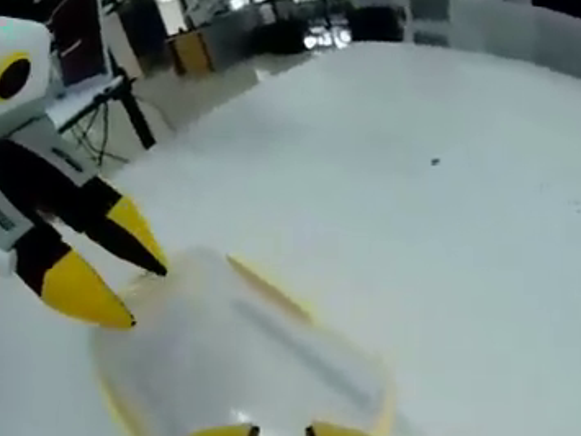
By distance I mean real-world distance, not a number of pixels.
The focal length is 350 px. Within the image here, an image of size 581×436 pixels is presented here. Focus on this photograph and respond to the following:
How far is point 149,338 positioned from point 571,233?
1.299ft

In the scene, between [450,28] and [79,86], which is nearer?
[79,86]

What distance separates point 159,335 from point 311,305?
13.1 centimetres

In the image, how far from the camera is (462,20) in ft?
2.517

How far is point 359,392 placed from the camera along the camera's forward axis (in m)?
0.194

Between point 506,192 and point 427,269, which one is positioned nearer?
point 427,269

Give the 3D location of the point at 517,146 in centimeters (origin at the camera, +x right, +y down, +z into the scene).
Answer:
(28.7, -10.2, 36.8)

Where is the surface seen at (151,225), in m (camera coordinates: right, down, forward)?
(-0.170, 0.005, 0.403)

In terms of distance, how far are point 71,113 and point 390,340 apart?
24.67 inches

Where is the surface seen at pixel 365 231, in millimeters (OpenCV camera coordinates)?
(67, 11, 307)

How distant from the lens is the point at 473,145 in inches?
15.17

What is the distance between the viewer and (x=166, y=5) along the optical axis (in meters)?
4.498

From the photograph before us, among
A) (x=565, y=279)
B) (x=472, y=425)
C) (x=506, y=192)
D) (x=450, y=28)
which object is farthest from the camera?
(x=450, y=28)

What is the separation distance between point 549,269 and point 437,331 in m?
0.119

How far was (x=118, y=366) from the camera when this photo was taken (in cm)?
24.7

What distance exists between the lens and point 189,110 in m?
3.434

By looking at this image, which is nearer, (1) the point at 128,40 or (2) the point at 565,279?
(2) the point at 565,279

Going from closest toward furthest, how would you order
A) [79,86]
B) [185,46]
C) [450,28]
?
[79,86]
[450,28]
[185,46]

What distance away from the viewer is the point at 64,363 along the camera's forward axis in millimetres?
261

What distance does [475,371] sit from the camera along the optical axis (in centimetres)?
18.4

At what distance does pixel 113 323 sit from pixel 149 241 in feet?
0.173

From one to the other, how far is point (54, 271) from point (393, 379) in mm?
201

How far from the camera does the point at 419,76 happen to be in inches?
24.25
